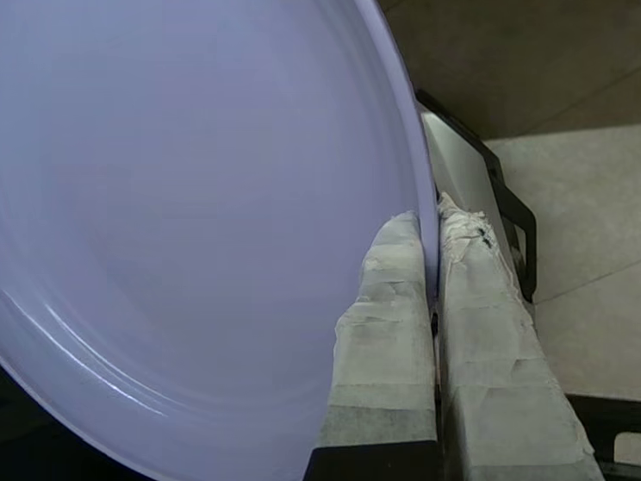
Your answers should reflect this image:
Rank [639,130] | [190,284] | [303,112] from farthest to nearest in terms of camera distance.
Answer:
[639,130], [190,284], [303,112]

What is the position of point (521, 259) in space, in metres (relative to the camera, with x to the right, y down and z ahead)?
(0.340, 0.034, 0.916)

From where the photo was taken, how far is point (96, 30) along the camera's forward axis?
0.177 metres

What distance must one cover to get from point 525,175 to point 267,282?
3.248 ft

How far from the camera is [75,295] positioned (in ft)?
0.713

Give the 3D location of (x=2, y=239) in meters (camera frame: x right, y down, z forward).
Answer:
(-0.115, 0.000, 0.217)

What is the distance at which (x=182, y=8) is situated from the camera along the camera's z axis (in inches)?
6.33

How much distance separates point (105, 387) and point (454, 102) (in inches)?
38.58

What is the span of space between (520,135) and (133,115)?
0.985 metres

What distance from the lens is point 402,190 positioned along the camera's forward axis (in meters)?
0.144

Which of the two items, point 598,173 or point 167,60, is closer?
point 167,60

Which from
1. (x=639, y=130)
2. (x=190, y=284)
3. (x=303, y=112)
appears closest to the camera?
(x=303, y=112)

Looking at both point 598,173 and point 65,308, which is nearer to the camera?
point 65,308

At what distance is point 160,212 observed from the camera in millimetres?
196

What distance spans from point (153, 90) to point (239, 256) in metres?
0.057

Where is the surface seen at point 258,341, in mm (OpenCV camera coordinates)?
(-21, 35, 194)

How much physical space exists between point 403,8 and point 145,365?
3.254ft

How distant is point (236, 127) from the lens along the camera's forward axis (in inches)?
6.68

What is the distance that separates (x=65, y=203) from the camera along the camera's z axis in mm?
209

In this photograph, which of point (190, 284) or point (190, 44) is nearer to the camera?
point (190, 44)

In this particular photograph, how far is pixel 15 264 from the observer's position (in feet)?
0.715

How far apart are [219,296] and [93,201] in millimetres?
56

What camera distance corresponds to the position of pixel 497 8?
991 millimetres
